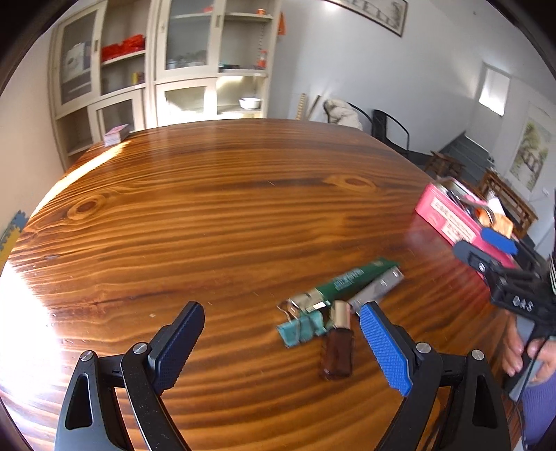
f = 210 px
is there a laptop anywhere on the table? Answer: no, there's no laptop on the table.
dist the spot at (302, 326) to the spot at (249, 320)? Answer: 41 mm
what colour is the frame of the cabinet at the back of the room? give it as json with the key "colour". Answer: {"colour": "white"}
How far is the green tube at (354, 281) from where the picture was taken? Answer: Depth: 177 mm.
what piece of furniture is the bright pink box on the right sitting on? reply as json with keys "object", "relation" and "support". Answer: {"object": "pink box", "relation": "on", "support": "wooden table"}
